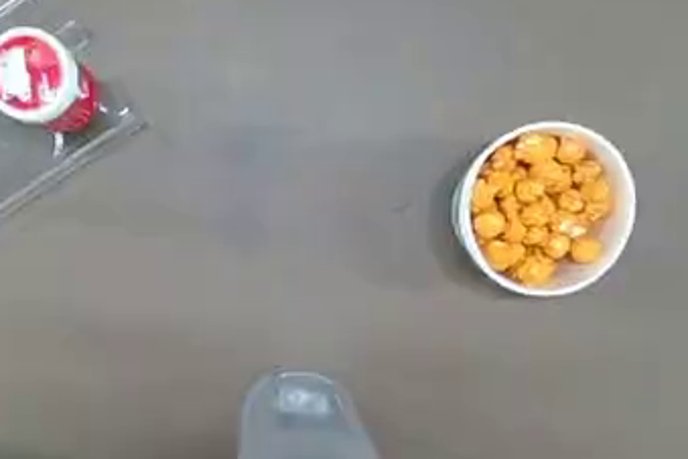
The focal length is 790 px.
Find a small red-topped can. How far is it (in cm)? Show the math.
Pixel: (35, 80)
Opposite edges: (8, 115), (70, 53)
Size in the image = sqrt((70 - 8)^2 + (115 - 53)^2) = 88 px
Physical size: about 5.3 cm
Depth = focal length * physical size / size in the image = 790 * 5.3 / 88 = 47.6 cm
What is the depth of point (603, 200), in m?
0.531
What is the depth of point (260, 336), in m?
0.610
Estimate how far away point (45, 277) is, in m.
0.607
